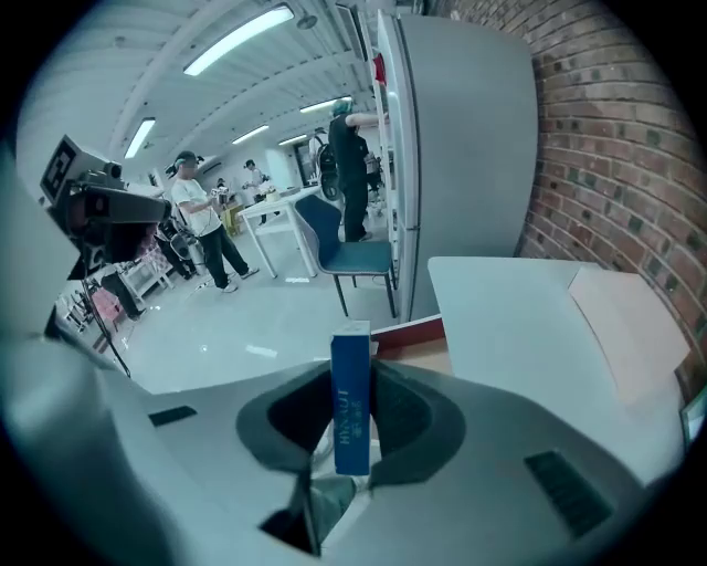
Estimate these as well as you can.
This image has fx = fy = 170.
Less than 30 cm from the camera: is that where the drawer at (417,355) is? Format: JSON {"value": false}
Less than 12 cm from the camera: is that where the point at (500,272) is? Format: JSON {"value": false}
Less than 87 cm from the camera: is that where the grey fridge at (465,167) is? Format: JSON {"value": true}
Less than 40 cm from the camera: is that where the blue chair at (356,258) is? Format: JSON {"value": false}
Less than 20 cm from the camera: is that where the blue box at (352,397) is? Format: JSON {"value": true}
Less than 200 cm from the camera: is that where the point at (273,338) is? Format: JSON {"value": true}
